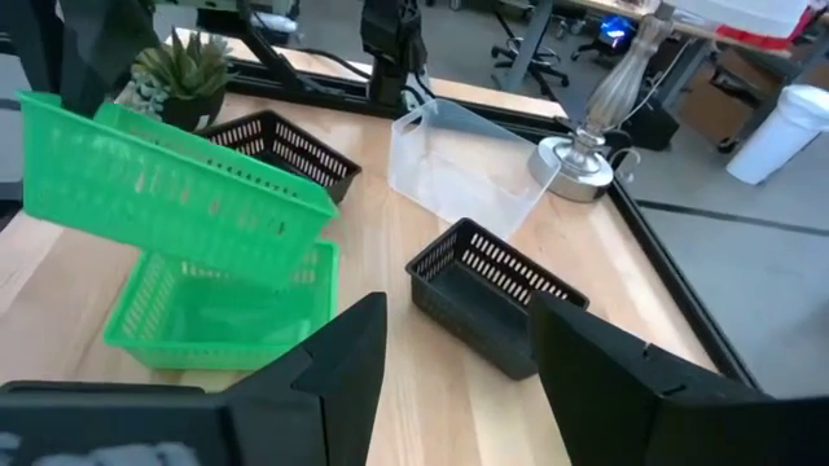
Find: distance between gripper tips and the black basket at (476, 278).
Something like 35.6 centimeters.
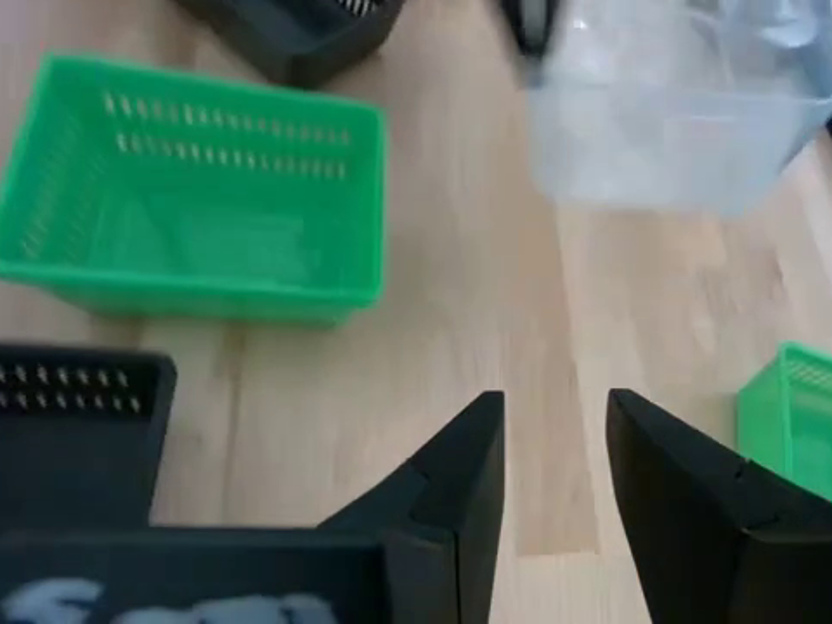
Find: distance between gripper tips and the black basket at (56, 413).
Something like 23.9 centimeters.
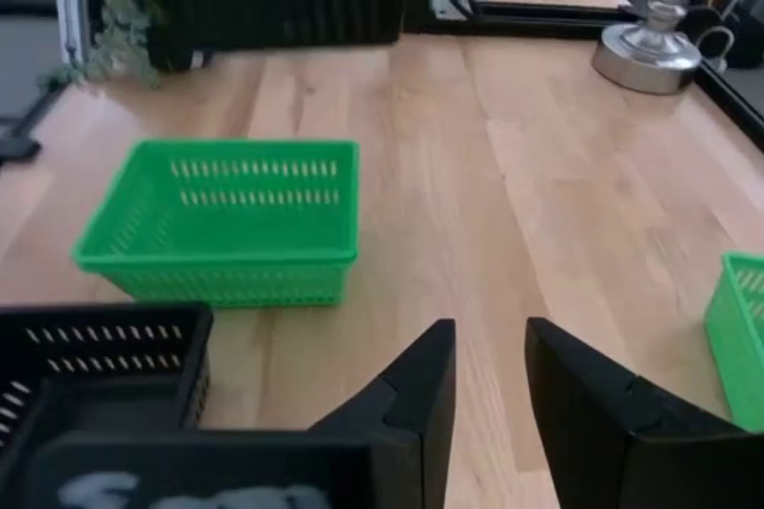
Find: distance between gripper tips and the black basket at (98, 366).
Something like 24.2 centimeters.
